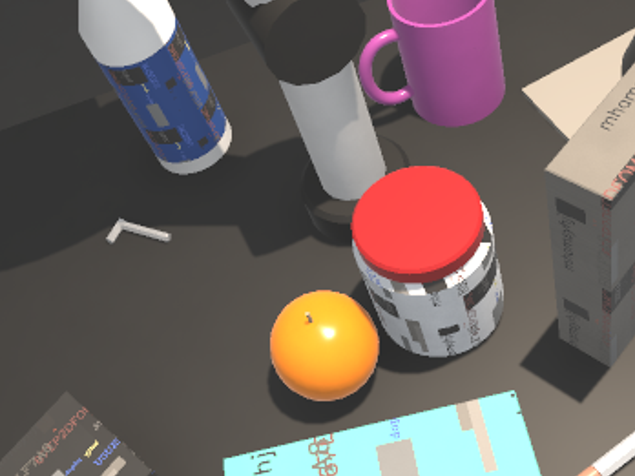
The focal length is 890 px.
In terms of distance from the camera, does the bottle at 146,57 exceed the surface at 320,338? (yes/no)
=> yes
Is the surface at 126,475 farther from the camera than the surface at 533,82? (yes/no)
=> no
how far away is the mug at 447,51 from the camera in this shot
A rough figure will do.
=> The mug at 447,51 lies at roughly 64 centimeters from the camera.
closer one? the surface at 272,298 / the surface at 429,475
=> Of the surface at 272,298 and the surface at 429,475, the shallower in depth is the surface at 429,475.
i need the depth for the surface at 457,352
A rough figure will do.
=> In this image, the depth of the surface at 457,352 is roughly 59 centimeters.
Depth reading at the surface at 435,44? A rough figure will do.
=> The depth of the surface at 435,44 is 63 centimeters.
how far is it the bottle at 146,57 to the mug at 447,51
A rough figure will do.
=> The real-world distance between the bottle at 146,57 and the mug at 447,51 is approximately 22 centimeters.
